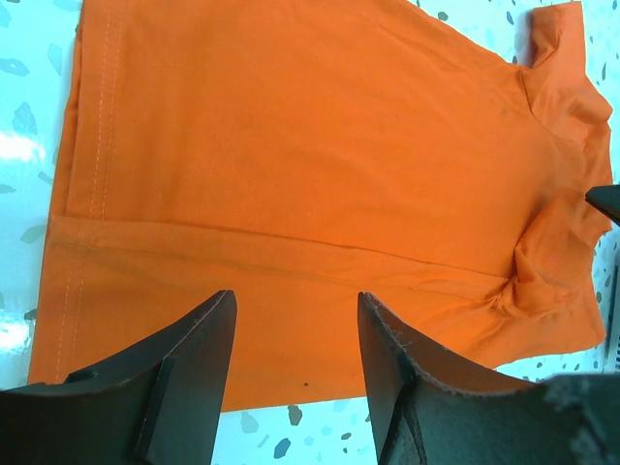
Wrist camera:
The 3D distance between the spot at (400, 413) and the spot at (242, 369) comes to twenty centimetres.
The spot at (582, 108) sits deeper in the scene than the spot at (360, 20), by sixteen centimetres.
From the lens, the spot at (400, 413) is about eight centimetres away.
The range from the camera to the spot at (336, 123) is twenty-eight centimetres.
In this photo, of the spot at (108, 205) and the spot at (242, 369), the one closer to the camera is the spot at (108, 205).
